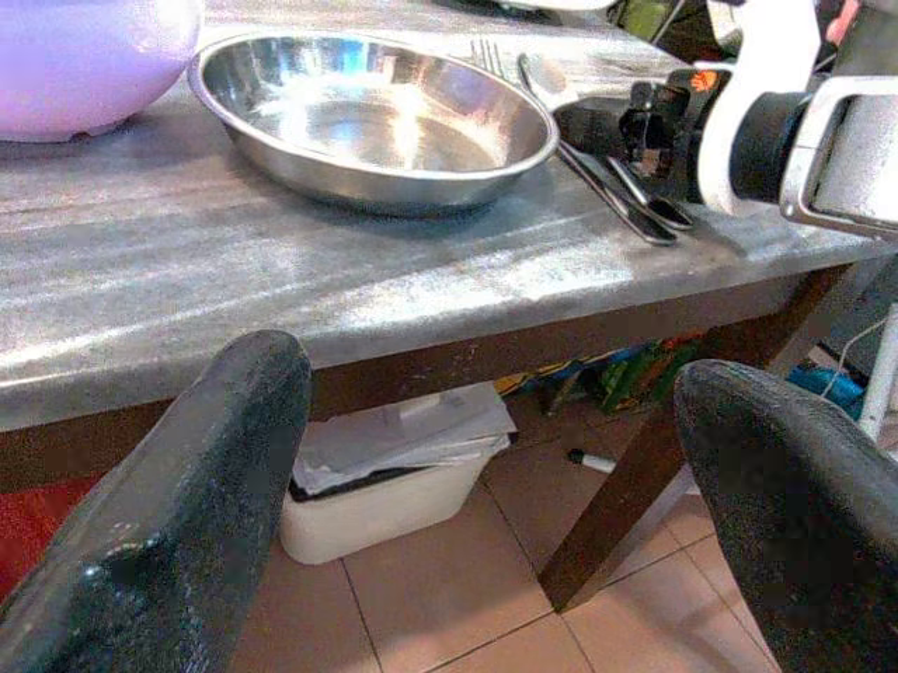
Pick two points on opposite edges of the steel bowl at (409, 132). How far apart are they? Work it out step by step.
Physical size ~ 14.3 cm
Endpoints: (189, 81), (539, 163)
Apparent size = sqrt((539 - 189)**2 + (163 - 81)**2) = 359 px
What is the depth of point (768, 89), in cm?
23.4
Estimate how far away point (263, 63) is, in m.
0.268
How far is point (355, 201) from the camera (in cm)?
21.7
